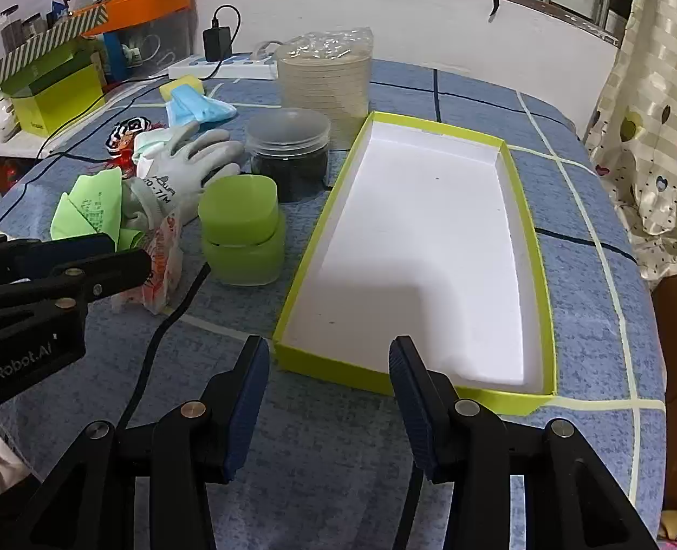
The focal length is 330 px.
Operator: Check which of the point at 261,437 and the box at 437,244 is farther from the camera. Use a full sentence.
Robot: Of the point at 261,437 and the box at 437,244, the more distant from the viewpoint is the box at 437,244.
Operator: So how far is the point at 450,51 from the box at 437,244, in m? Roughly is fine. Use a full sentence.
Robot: As the crow flies, the point at 450,51 to the box at 437,244 is 0.56 m.
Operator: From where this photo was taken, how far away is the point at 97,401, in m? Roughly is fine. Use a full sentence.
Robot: The point at 97,401 sits 0.16 m from the camera.
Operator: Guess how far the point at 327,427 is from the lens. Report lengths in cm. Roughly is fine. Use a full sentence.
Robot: The camera is separated from the point at 327,427 by 16 cm.
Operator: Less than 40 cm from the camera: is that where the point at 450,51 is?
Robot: No.
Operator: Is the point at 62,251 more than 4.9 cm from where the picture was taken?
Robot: Yes.
